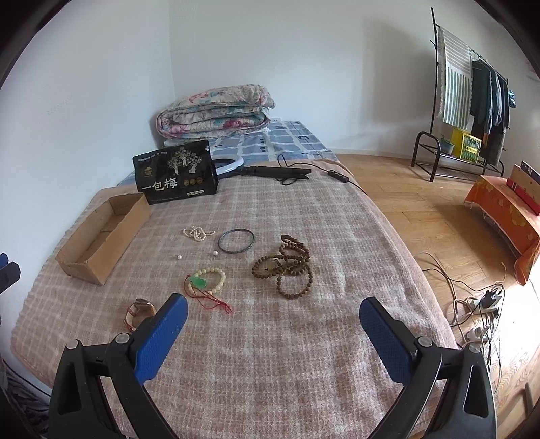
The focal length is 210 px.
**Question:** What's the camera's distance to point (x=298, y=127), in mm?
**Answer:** Its depth is about 1314 mm.

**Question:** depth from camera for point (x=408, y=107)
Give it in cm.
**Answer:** It's 139.1 cm away.

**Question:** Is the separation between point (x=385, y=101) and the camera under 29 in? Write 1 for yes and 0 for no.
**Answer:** 0

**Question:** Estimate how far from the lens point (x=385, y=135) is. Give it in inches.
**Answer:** About 63.3 in from the camera.

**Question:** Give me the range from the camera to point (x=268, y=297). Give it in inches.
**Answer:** It's 11.6 in away.

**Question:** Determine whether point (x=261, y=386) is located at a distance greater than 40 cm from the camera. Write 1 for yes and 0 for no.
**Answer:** 0

